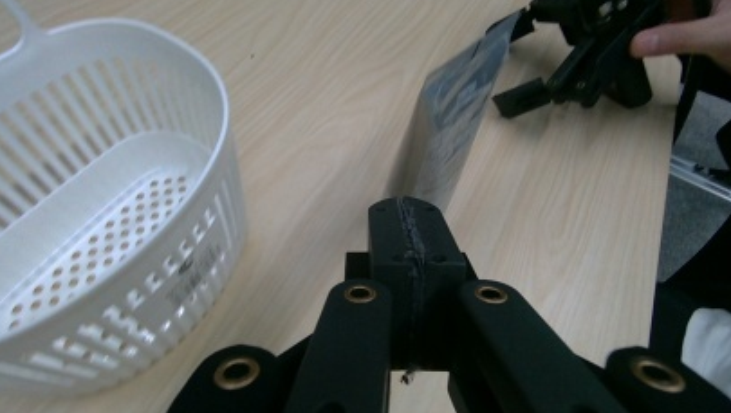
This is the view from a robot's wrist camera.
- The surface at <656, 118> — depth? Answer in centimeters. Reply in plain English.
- The image puts the surface at <656, 118> at a depth of 35.6 cm.
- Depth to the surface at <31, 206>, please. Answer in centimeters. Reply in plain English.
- The range from the camera to the surface at <31, 206> is 20.2 cm.
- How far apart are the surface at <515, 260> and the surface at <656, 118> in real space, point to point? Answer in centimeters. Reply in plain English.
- The distance separating the surface at <515, 260> and the surface at <656, 118> is roughly 22.8 cm.
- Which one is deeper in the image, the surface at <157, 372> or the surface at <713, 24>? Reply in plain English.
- As for the surface at <713, 24> and the surface at <157, 372>, the farther away is the surface at <713, 24>.
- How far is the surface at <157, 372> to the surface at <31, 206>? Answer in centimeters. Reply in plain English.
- The surface at <31, 206> lies at a distance from the surface at <157, 372> of about 10.9 cm.
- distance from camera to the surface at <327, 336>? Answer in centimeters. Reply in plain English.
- The surface at <327, 336> appears at a camera distance of 6.1 cm.
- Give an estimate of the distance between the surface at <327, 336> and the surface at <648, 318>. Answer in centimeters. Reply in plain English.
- The actual distance between the surface at <327, 336> and the surface at <648, 318> is close to 26.8 cm.
